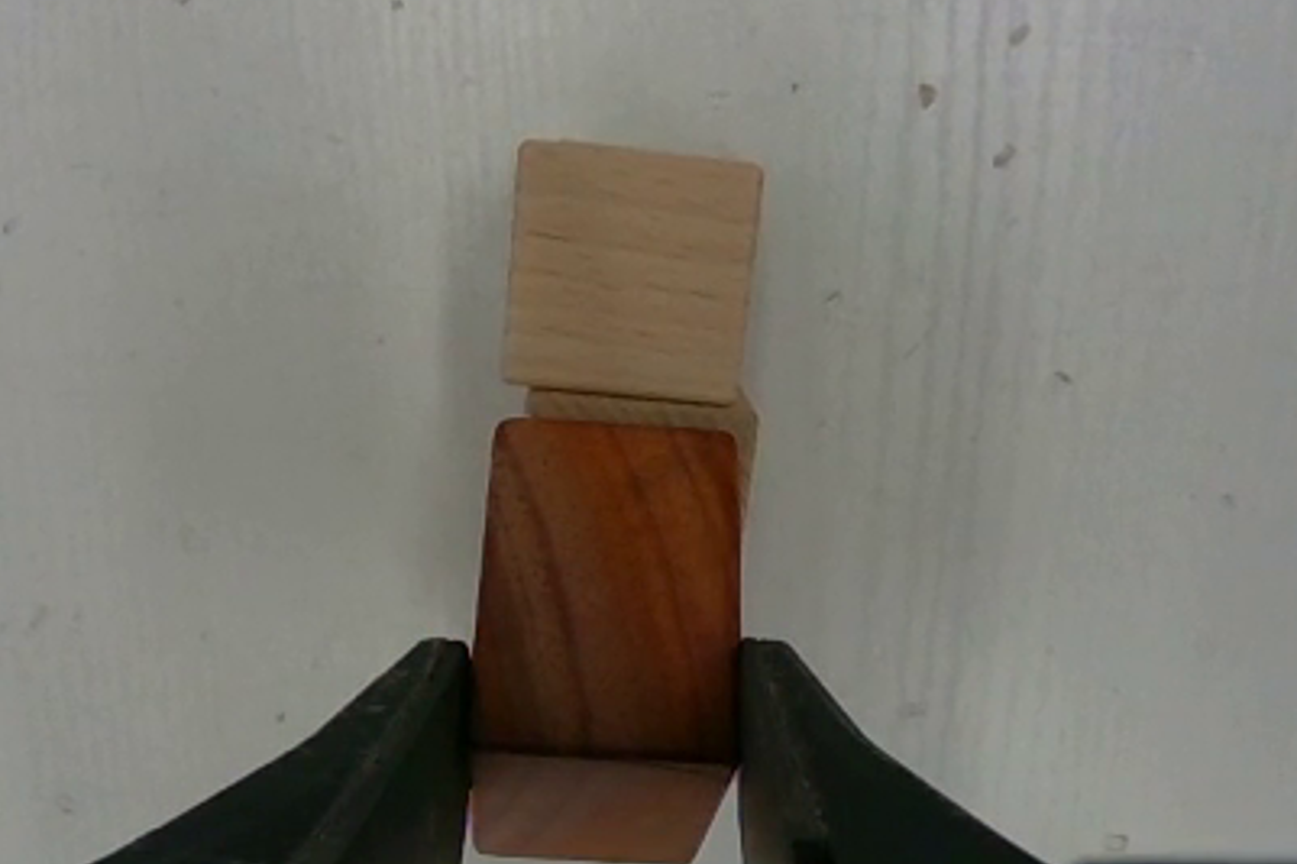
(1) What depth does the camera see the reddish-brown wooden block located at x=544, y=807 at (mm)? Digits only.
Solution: 163
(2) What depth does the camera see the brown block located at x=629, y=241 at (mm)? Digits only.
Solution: 157
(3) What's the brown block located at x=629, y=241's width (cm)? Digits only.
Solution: 3.0
